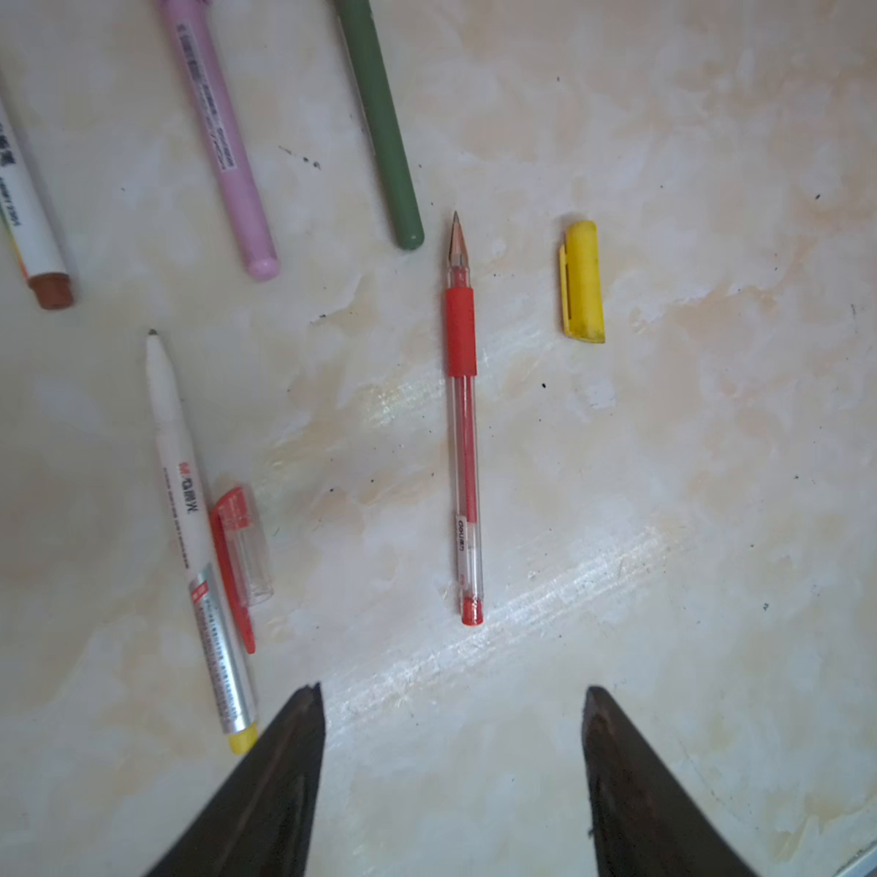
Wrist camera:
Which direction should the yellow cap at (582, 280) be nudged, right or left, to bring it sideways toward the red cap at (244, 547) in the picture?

left

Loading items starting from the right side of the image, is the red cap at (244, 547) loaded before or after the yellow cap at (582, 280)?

after

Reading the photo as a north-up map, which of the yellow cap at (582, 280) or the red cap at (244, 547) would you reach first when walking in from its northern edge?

the yellow cap

